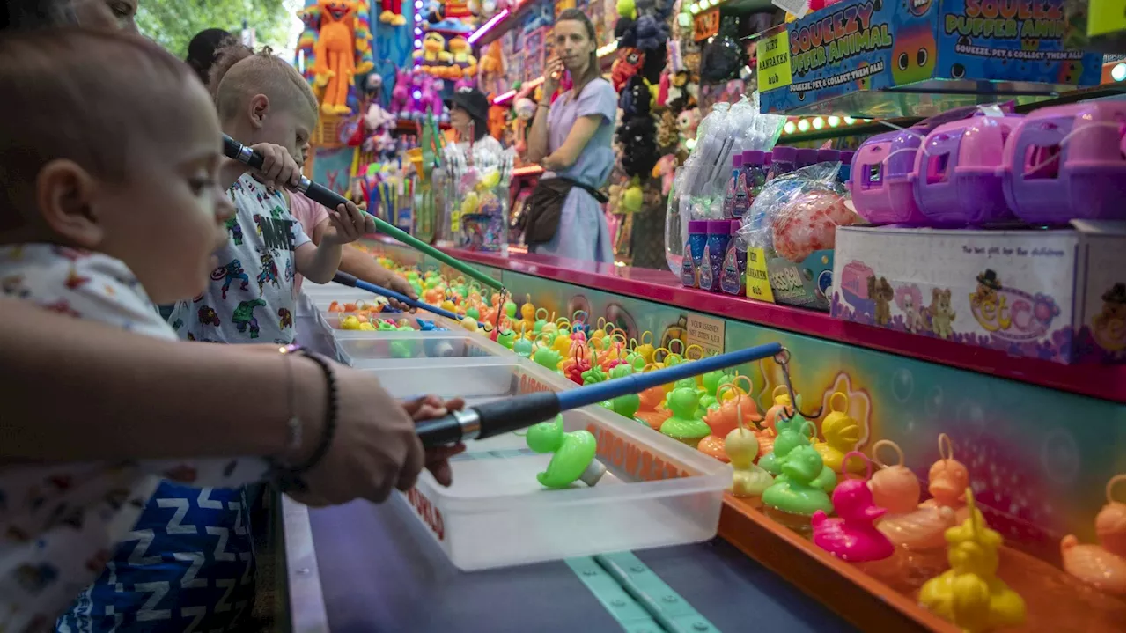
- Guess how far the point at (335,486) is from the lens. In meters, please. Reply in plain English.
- 0.736 m or so.
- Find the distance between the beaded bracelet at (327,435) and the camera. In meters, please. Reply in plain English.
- Around 0.725 m.
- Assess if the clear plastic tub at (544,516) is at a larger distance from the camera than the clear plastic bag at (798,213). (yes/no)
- no
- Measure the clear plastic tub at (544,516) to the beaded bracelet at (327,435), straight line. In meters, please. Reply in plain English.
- Just about 0.292 m.
